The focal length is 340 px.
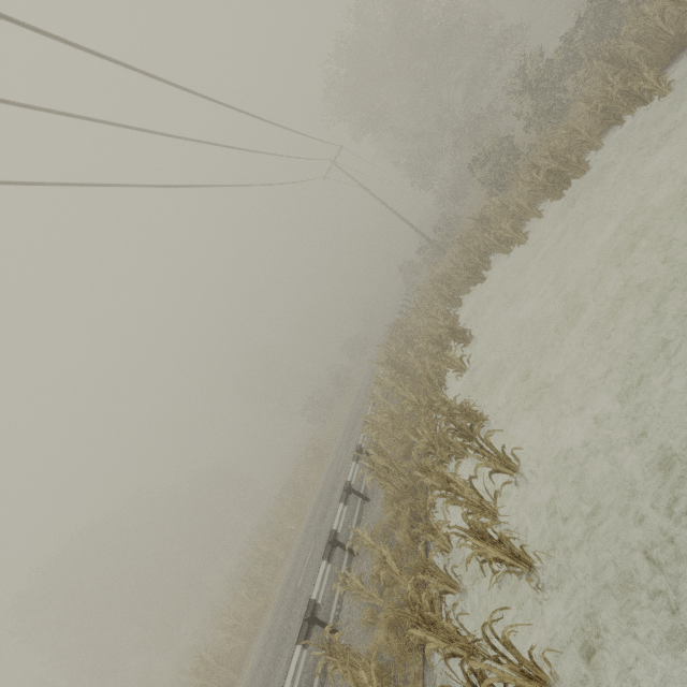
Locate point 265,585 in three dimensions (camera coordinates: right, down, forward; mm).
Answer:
(-4248, 13213, 18750)

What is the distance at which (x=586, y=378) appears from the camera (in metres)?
6.83

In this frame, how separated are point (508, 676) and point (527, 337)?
8.10m

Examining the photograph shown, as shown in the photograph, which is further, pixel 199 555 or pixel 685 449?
pixel 199 555

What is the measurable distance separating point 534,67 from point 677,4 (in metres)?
8.53

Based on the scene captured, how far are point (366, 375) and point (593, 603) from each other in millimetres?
26023

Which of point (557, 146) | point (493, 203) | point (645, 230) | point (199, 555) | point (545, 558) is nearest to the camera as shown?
point (545, 558)

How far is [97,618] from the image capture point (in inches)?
1253

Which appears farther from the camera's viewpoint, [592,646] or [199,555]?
[199,555]

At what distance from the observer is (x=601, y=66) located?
37.4ft

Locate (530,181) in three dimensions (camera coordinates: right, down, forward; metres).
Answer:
(6.71, -5.78, 12.30)

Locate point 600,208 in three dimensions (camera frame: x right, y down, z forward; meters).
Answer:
(7.53, -3.95, 10.06)

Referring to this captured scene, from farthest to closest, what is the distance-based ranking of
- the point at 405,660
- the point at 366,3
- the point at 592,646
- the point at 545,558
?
the point at 366,3 → the point at 405,660 → the point at 545,558 → the point at 592,646

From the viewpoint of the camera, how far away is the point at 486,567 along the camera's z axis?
6.38 m

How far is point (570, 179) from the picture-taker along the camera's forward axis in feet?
38.8

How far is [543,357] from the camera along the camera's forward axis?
28.3ft

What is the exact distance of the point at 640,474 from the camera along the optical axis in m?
4.79

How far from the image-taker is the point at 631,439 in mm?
5207

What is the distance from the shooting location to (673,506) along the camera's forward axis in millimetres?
4207

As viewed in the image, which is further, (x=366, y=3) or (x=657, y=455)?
(x=366, y=3)

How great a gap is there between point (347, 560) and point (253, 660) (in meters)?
6.76

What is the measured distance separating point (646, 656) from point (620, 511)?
1609 millimetres
